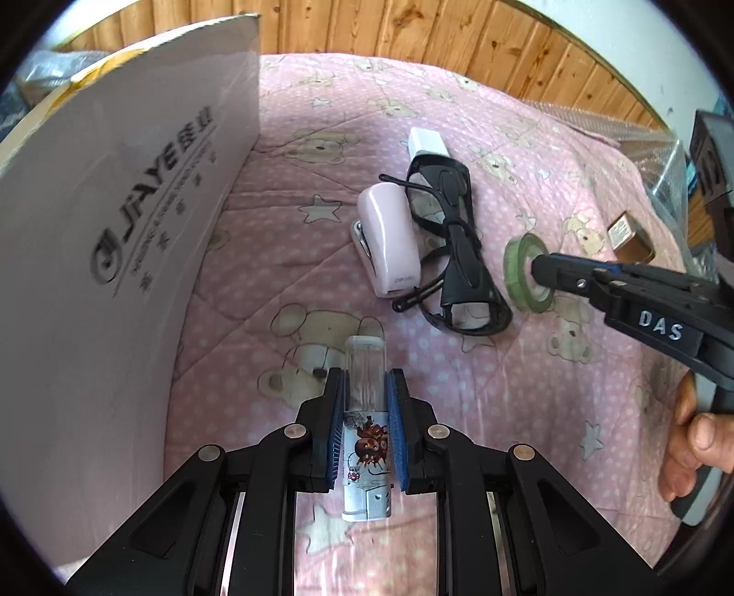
Input: Which direction, right or left in the image, do you nudge the pink stapler at (383,236) to move it nearer the tape roll at (528,296)?
Output: right
Input: From the viewpoint of someone looking back toward the camera, is the pink stapler at (383,236) right of the tape roll at (528,296)?
Output: yes
